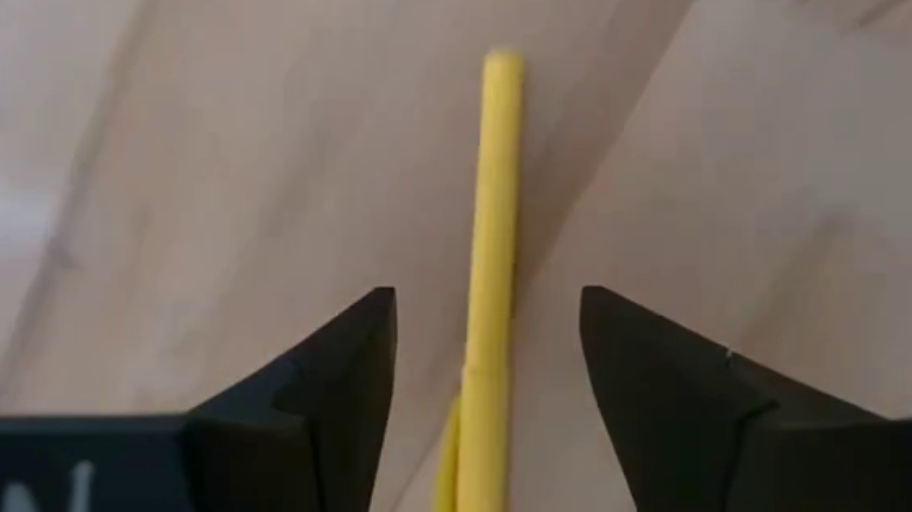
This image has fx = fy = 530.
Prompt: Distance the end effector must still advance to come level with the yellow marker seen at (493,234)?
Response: 2.5 centimetres

